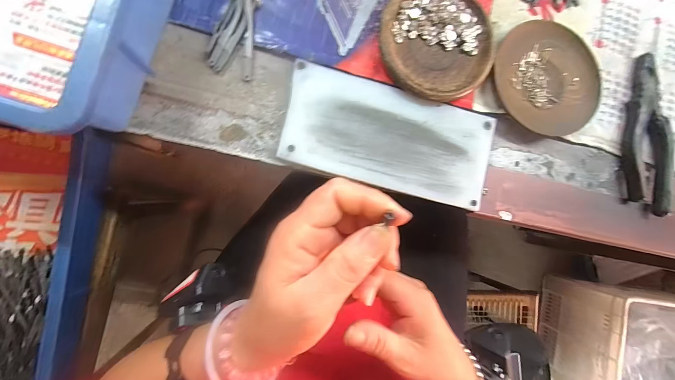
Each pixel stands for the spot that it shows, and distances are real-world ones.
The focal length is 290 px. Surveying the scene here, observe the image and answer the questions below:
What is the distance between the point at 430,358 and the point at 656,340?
41.57 inches

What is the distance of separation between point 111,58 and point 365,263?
0.201 meters

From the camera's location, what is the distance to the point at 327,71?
262mm

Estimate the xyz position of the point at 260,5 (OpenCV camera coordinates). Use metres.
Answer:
(-0.070, -0.170, 0.262)

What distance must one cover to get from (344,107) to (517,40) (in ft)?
0.636

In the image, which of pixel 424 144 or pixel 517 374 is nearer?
pixel 424 144

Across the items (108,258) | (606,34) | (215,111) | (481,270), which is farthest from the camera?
(481,270)

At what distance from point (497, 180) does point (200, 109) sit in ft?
0.952

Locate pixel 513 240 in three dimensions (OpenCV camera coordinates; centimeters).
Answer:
(64.9, 18.5, 105.2)

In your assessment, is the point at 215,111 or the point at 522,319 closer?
the point at 215,111

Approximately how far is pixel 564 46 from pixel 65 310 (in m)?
0.622

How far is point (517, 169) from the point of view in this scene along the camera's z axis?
0.292 metres

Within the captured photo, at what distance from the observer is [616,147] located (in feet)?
1.009

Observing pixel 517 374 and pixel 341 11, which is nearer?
pixel 341 11

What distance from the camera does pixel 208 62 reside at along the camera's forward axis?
25.1 cm

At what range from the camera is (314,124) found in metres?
0.255

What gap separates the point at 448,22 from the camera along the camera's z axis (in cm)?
27.4

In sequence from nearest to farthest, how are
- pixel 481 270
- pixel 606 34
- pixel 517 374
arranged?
pixel 606 34 < pixel 517 374 < pixel 481 270

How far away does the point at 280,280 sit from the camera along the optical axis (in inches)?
6.12

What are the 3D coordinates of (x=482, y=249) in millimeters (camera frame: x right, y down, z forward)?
(591, 240, 1159)

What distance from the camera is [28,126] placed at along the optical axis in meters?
0.162

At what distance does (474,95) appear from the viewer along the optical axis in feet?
0.949

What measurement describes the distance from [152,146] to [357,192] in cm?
79.0
